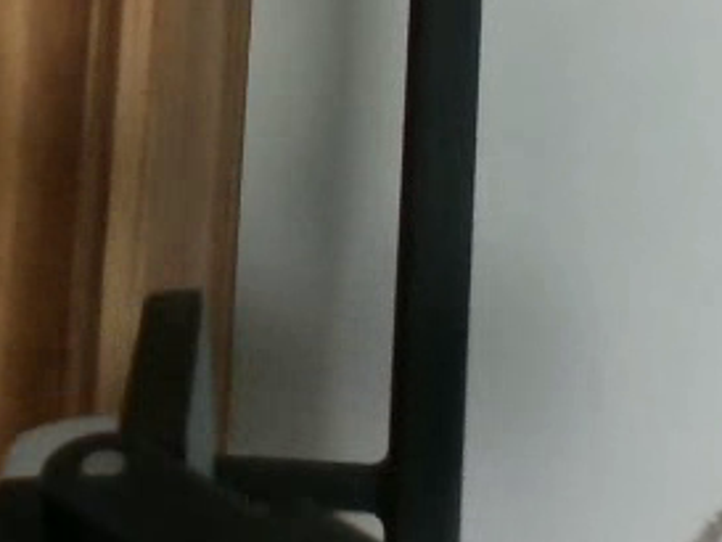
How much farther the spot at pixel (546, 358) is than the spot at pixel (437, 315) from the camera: 5.8cm.
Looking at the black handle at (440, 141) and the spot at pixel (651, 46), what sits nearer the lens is the black handle at (440, 141).
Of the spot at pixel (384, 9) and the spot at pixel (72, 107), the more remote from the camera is the spot at pixel (384, 9).
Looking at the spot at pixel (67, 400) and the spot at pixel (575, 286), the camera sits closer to the spot at pixel (67, 400).
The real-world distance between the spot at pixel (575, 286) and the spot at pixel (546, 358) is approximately 1.8cm.
